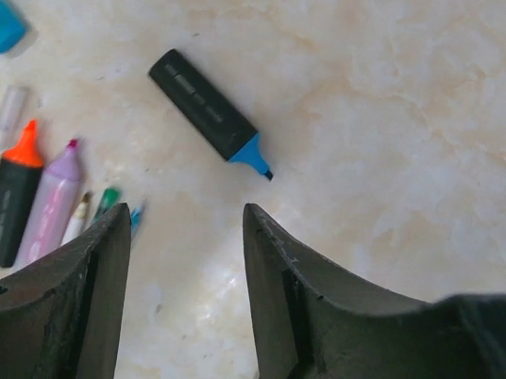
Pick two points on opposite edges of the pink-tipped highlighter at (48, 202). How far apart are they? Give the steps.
Physical size ≈ 2.4 cm
Opposite edges: (35, 198), (71, 210)
Apparent size = √((71 − 35)² + (210 − 198)²) = 38 px
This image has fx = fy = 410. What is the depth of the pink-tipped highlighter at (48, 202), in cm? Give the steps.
Distance from the camera = focal length × physical size / apparent size = 410 × 2.4 / 38 = 25.9 cm
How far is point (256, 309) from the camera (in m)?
0.118
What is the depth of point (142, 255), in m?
0.271
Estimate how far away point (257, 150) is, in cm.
24.8
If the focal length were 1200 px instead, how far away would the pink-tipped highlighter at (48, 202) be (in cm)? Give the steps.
Distance from the camera = focal length × physical size / apparent size = 1200 × 2.4 / 38 = 75.8 cm
